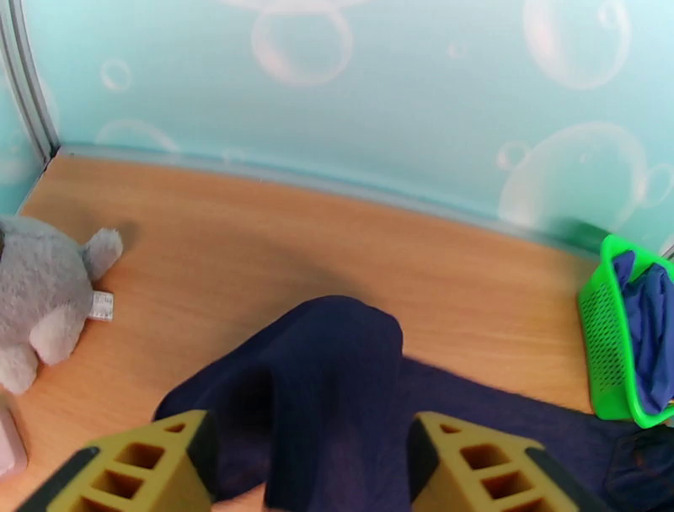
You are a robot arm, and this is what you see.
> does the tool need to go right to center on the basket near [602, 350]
yep
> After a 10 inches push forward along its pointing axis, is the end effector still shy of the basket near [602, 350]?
nope
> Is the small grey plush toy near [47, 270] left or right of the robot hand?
left
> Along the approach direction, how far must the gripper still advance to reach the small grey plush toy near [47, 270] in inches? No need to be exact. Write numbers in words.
five inches
